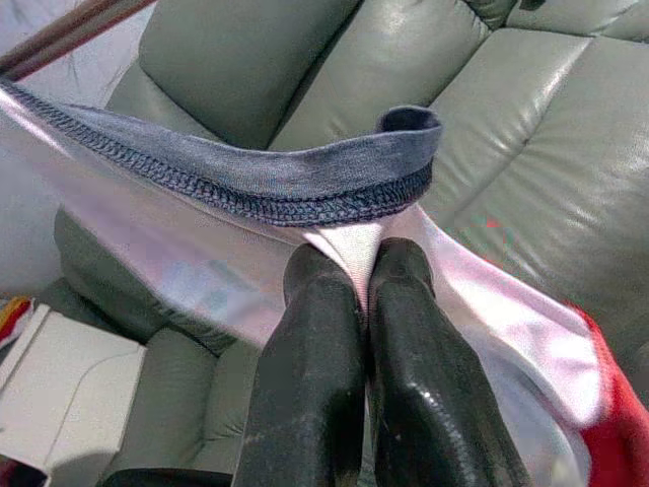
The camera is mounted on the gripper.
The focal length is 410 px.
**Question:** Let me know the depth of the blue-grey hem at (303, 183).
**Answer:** 8.8 centimetres

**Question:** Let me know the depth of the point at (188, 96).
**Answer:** 89.7 centimetres

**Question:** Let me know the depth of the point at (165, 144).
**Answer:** 10.2 centimetres

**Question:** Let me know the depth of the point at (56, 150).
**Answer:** 12.7 centimetres

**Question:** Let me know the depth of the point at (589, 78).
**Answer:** 51.7 centimetres

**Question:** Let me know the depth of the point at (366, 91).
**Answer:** 82.6 centimetres

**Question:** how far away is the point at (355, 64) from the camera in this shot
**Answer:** 83.0 centimetres

